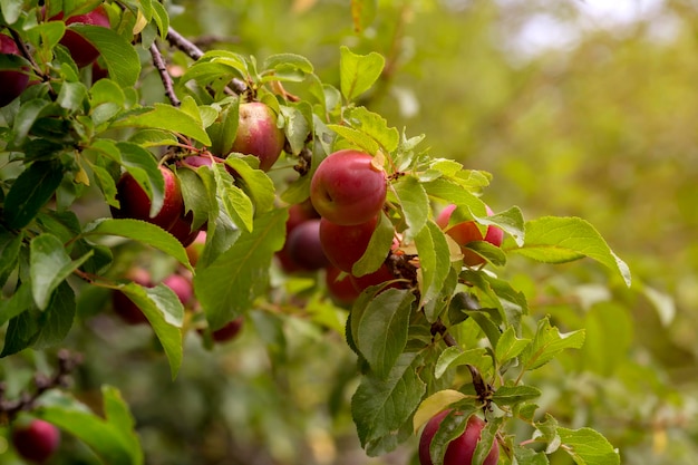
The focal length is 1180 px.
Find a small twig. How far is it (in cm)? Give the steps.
Pixel: (197, 55)
Opposite edges: (167, 31), (243, 93)
Size in the image = sqrt((243 - 167)^2 + (93 - 31)^2) = 98 px
Physical size: about 5.1 cm
Distance from the camera = focal length * physical size / size in the image = 1180 * 5.1 / 98 = 61.4 cm
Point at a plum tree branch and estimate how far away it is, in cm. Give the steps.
Pixel: (472, 368)
Opposite edges: (436, 321), (490, 397)
Size in the image = sqrt((490 - 436)^2 + (397 - 321)^2) = 93 px
Physical size: about 4.2 cm
Distance from the camera = focal length * physical size / size in the image = 1180 * 4.2 / 93 = 53.3 cm
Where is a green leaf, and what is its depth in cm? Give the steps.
Pixel: (241, 270)
Opposite edges: (206, 317), (284, 209)
Size in the image = sqrt((284 - 206)^2 + (317 - 209)^2) = 133 px
Physical size: about 7.0 cm
Distance from the camera = focal length * physical size / size in the image = 1180 * 7.0 / 133 = 62.1 cm
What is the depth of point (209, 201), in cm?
52.8
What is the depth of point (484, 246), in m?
0.552
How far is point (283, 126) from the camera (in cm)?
56.2
